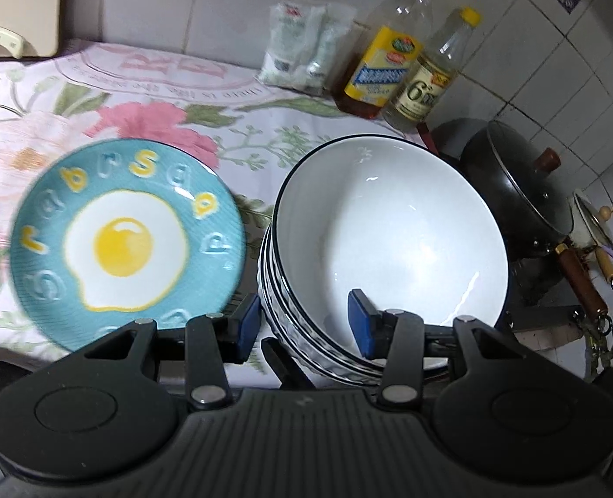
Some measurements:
Question: Need to know the nearer one: the spot at (453, 108) or the spot at (258, 475).
Answer: spot at (258, 475)

Question: Need to know the nearer one: the spot at (305, 76) or the spot at (153, 88).
Answer: spot at (153, 88)

Question: Need to know the nearer one: the spot at (328, 58) or the spot at (46, 333).
Answer: spot at (46, 333)

Question: What's the depth to the spot at (542, 149), in cm? Digits only.
Answer: 63.7

